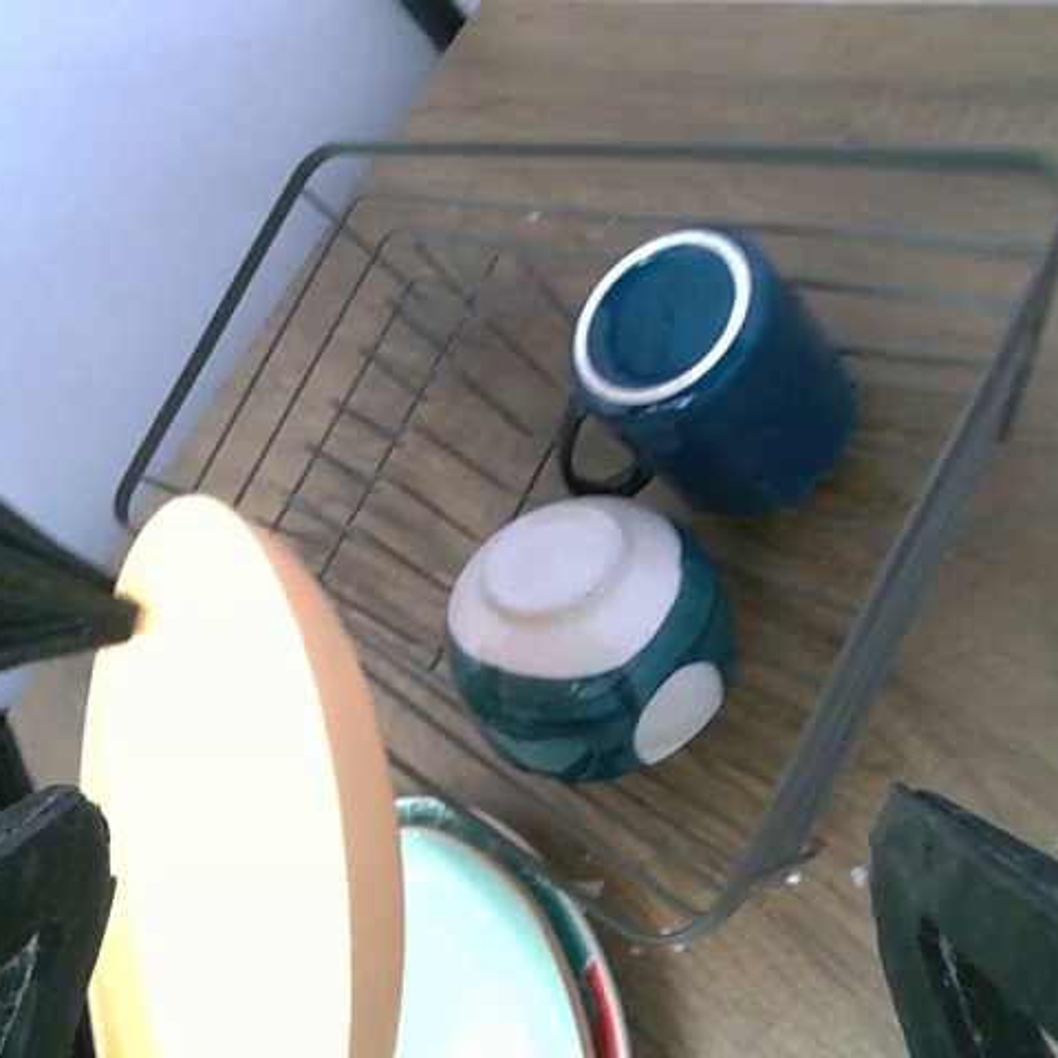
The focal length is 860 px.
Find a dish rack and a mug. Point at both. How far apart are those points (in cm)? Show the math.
Dish rack: at (380, 428), depth ≈ 55.2 cm
Mug: at (708, 364), depth ≈ 28.9 cm
Difference across the image ≈ 14.0 cm
Depth difference = 55.2 − 28.9 = 26.3 cm
Distance = √(difference across the image² + depth difference²) = √(14.0² + 26.3²) = 29.8 cm
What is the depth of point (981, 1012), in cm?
7.8
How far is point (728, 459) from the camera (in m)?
0.32
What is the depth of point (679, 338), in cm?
30.4
